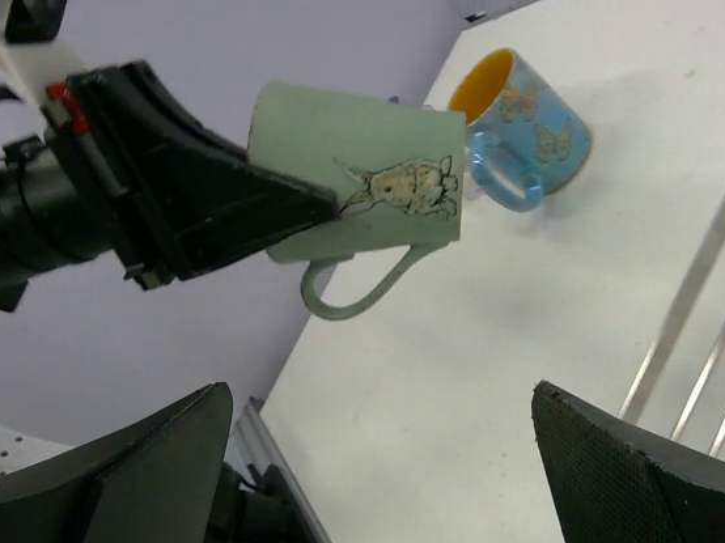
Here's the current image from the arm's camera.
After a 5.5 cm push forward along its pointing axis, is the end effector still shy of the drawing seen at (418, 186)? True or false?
True.
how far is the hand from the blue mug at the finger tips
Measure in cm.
36.2 cm.
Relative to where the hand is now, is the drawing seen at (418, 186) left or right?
Right.
